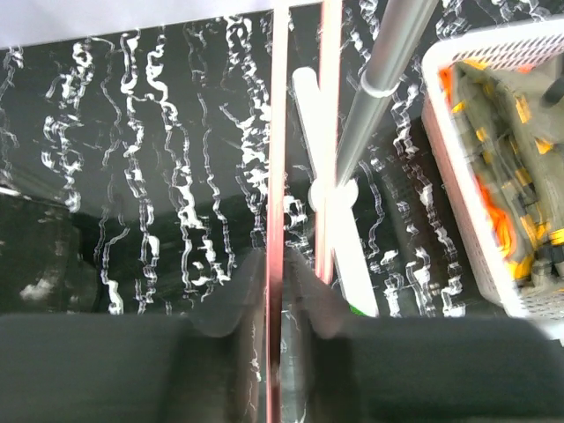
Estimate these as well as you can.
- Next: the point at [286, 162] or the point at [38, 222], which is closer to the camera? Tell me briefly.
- The point at [38, 222] is nearer.
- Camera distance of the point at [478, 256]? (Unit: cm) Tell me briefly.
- I'd estimate 39.4 cm.
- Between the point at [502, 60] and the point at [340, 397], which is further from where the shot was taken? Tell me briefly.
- It's the point at [502, 60].
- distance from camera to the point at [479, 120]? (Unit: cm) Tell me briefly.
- It's 38.2 cm away.
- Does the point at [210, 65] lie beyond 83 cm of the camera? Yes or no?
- no
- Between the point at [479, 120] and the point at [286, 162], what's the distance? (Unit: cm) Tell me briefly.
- Somewhere around 23.8 cm.
